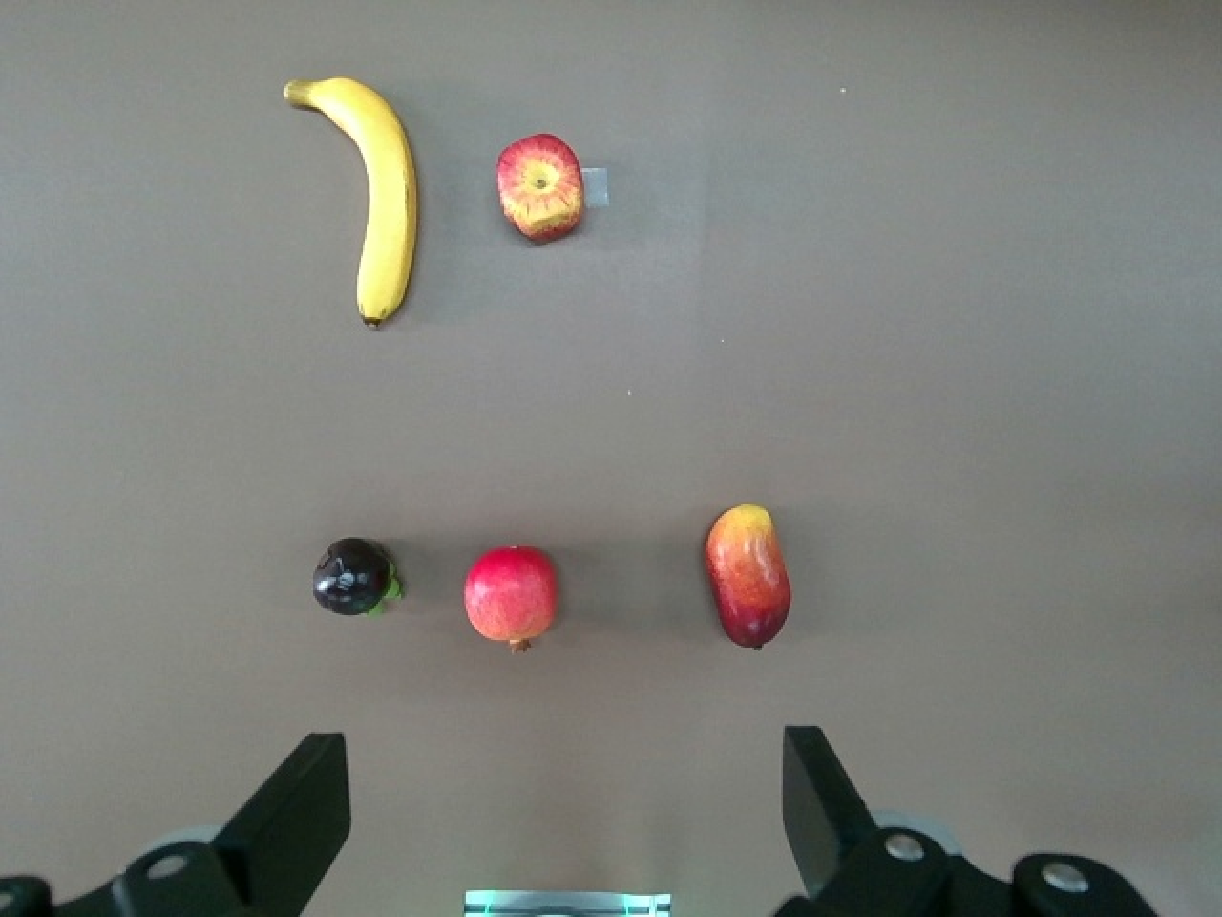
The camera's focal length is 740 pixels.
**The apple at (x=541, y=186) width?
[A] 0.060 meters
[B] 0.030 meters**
A

